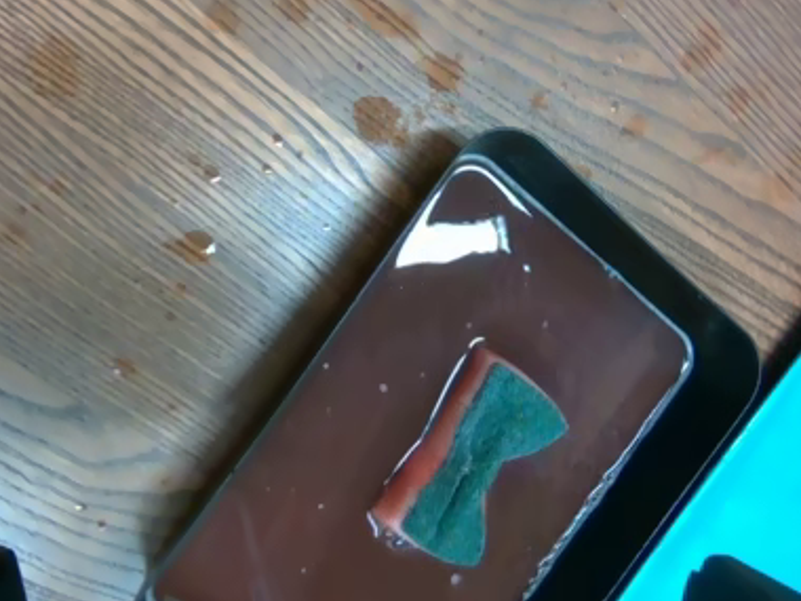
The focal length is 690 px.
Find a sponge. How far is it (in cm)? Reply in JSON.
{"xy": [496, 422], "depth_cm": 30.6}
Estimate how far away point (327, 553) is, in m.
0.327
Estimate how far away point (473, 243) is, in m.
0.316
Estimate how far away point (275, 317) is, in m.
0.304
